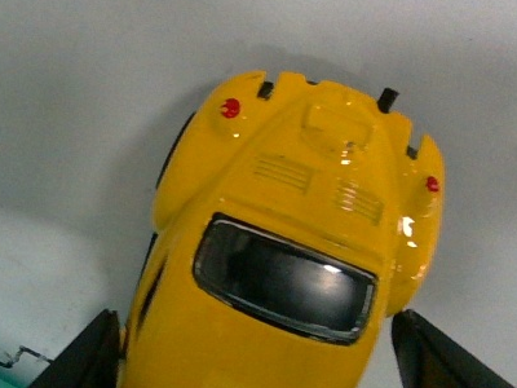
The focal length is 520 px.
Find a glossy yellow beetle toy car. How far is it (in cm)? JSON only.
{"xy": [286, 300], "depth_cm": 7.4}
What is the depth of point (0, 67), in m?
0.106
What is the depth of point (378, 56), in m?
0.089
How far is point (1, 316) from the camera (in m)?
0.147
